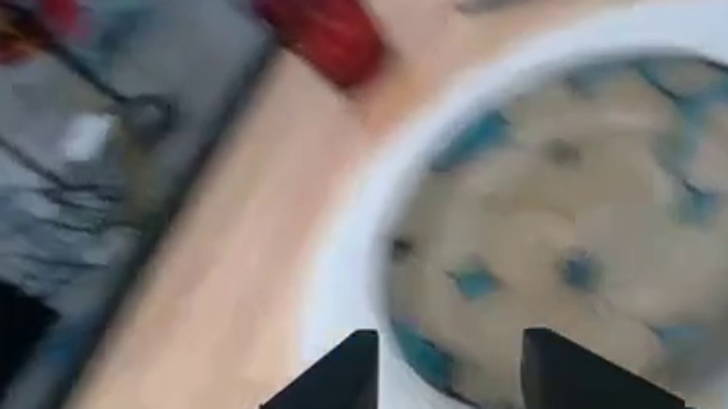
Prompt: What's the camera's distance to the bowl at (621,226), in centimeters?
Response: 30.6 cm

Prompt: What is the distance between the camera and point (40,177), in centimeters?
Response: 290.7 cm

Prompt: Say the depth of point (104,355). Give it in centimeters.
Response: 52.7 cm

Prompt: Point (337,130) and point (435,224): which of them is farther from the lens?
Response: point (337,130)

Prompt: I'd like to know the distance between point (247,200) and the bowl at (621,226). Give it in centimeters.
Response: 32.9 cm

